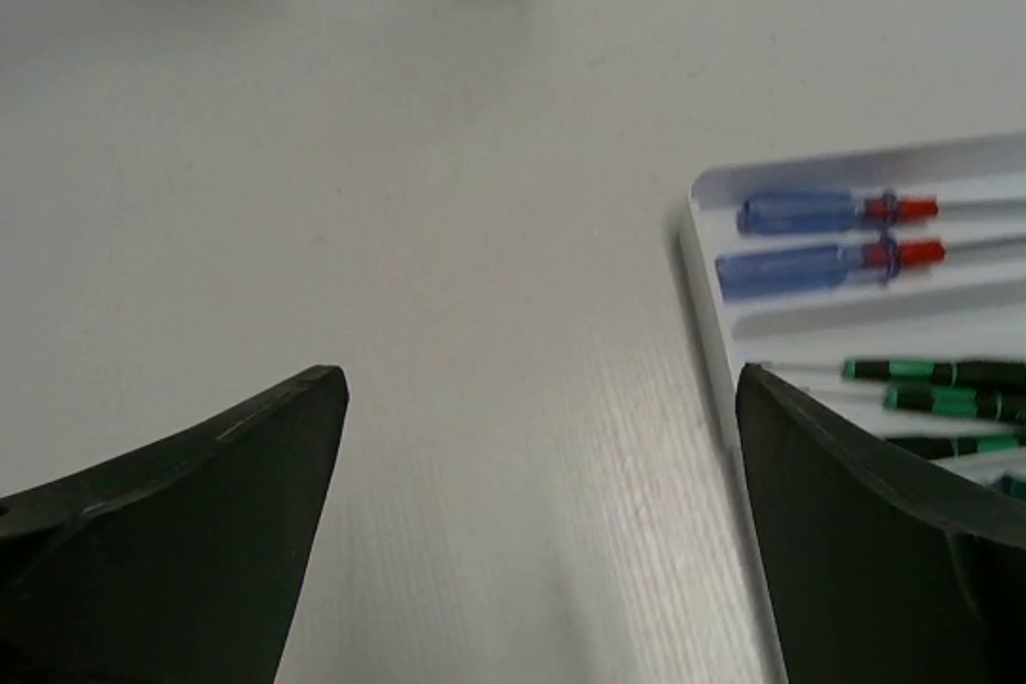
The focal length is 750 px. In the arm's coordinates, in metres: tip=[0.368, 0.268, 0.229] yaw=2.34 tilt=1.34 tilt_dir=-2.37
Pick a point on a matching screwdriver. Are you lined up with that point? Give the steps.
Matching screwdriver: pixel (779, 211)
Spot straight below the gripper: (551, 545)
Offset right in the picture ≈ 0.117 m
Offset up in the picture ≈ 0.169 m
Picture right, in the arm's axes = (cos(yaw), sin(yaw)) = (cos(2.34), sin(2.34)) = (-0.696, 0.718)
Picture up, in the arm's axes = (-sin(yaw), cos(yaw)) = (-0.718, -0.696)
Move = offset right × picture right + offset up × picture up = 0.117 × (-0.696, 0.718) + 0.169 × (-0.718, -0.696) = (-0.203, -0.034) m
New position = tip + move = (0.368, 0.268) + (-0.203, -0.034) = (0.165, 0.234) m
Length of the move = √((-0.203)² + (-0.034)²) = 0.206 m
Lined up (within 0.02 m)? 0.206 ≥ 0.02, so no
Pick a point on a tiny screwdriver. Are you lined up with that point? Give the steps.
Tiny screwdriver: pixel (1011, 377)
Spot straight below the gripper: (551, 545)
Offset right in the picture ≈ 0.218 m
Offset up in the picture ≈ 0.076 m
Picture right, in the arm's axes = (cos(yaw), sin(yaw)) = (cos(2.34), sin(2.34)) = (-0.696, 0.718)
Picture up, in the arm's axes = (-sin(yaw), cos(yaw)) = (-0.718, -0.696)
Move = offset right × picture right + offset up × picture up = 0.218 × (-0.696, 0.718) + 0.076 × (-0.718, -0.696) = (-0.206, 0.104) m
New position = tip + move = (0.368, 0.268) + (-0.206, 0.104) = (0.162, 0.372) m
Length of the move = √((-0.206)² + 0.104²) = 0.231 m
Lined up (within 0.02 m)? 0.231 ≥ 0.02, so no
